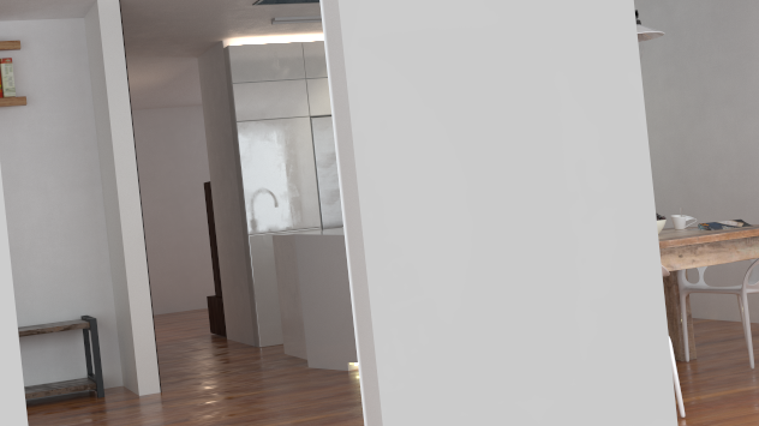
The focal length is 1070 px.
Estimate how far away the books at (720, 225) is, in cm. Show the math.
Opposite edges: (697, 228), (750, 224)
Actual span ~ 27.0 cm
Span in the image = sqrt((750 - 697)**2 + (228 - 224)**2) = 53 px
Distance = focal length * actual span / span in the image = 1070 * 27.0 / 53 = 545.1 cm
